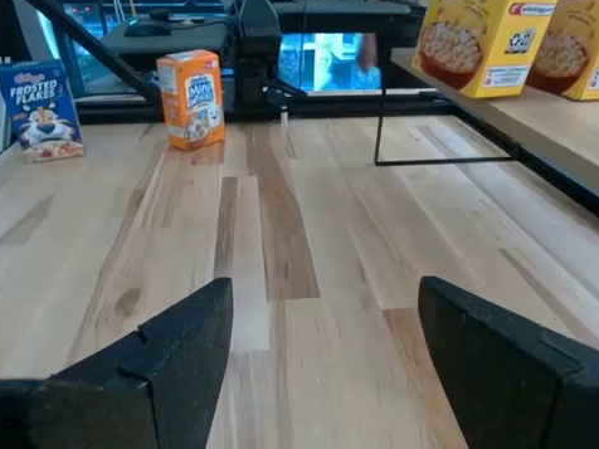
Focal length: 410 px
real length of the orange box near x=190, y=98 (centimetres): 12.8
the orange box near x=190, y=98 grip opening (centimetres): 8.3
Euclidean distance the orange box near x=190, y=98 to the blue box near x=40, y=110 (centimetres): 19.1
